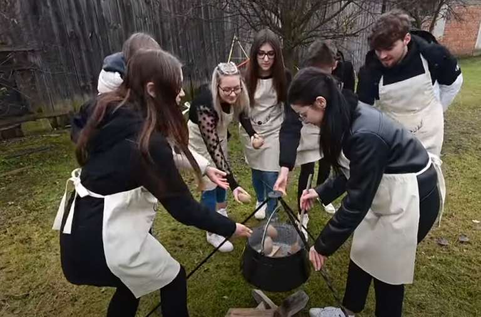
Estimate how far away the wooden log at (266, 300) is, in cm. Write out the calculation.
Endpoints: (253, 289), (275, 309)
True size ≈ 18.4 cm
Size in pixels = √((275 − 253)² + (309 − 289)²) = 30 px
Focal length ≈ 360 px
Depth = focal length × true size / size in pixels = 360 × 18.4 / 30 = 220.8 cm
